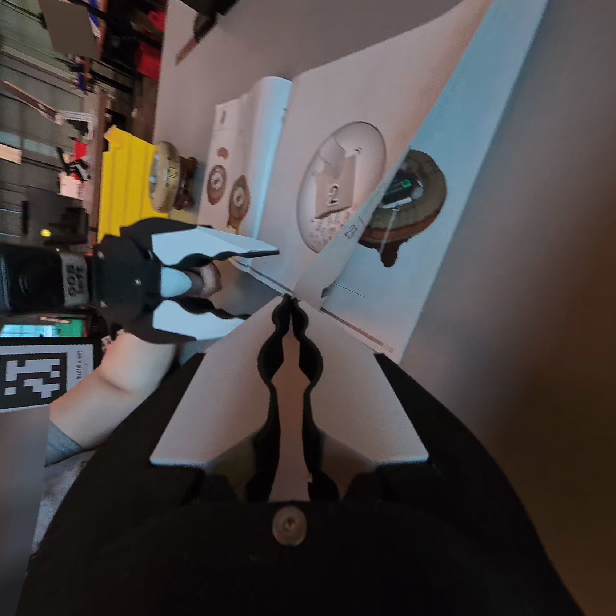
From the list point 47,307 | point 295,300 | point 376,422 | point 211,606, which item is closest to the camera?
point 211,606

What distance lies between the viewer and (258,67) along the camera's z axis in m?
0.322

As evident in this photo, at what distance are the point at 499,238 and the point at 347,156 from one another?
0.395ft

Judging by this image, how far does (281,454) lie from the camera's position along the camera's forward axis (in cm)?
24.3

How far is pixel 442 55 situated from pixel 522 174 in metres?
0.084

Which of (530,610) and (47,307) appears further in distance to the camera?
(47,307)

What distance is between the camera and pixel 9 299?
0.164m

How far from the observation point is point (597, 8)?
117 mm

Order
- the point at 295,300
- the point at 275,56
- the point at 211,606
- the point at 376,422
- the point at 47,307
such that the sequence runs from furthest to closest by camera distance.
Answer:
the point at 275,56 → the point at 47,307 → the point at 295,300 → the point at 376,422 → the point at 211,606

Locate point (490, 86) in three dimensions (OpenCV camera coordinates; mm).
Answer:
(83, -100, 143)

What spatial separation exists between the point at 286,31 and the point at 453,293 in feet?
0.972

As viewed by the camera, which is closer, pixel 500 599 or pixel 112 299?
pixel 500 599

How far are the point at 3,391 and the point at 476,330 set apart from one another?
3.649ft

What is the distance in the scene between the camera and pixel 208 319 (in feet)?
0.731

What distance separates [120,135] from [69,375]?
734 mm

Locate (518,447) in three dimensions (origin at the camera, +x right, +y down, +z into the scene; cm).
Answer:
(8.6, 5.8, 12.2)

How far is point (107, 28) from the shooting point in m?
3.279

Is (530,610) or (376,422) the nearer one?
(530,610)

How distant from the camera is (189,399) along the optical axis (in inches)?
3.01

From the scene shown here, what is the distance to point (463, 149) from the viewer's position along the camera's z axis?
0.490 feet

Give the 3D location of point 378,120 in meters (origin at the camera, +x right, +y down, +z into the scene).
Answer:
(0.044, -0.115, 0.192)

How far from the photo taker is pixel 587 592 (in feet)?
0.335

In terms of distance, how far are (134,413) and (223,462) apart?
0.029 metres
